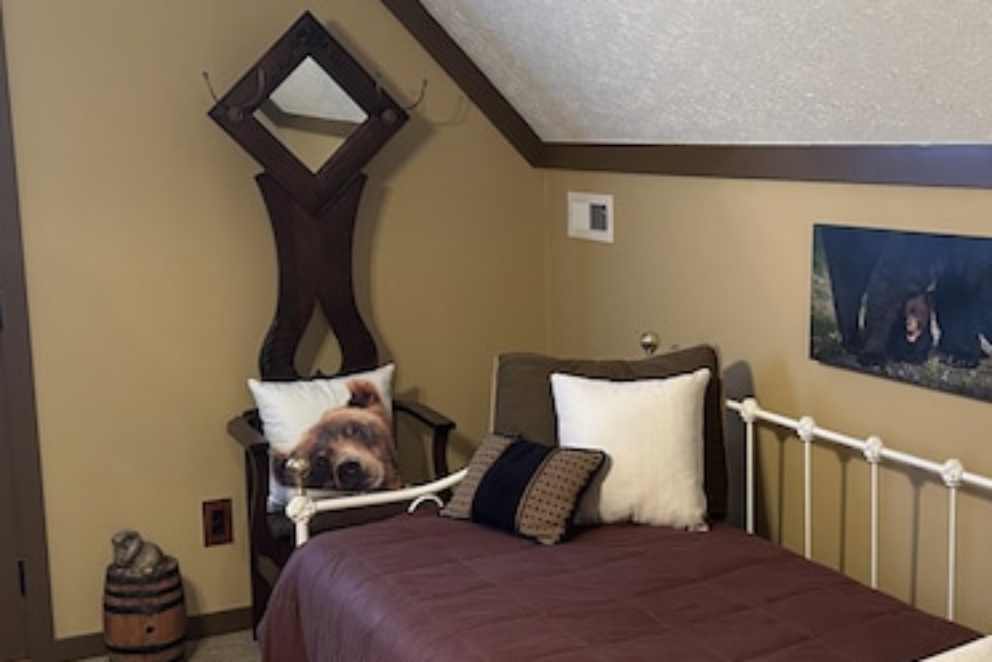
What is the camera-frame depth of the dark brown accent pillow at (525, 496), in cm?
296.7
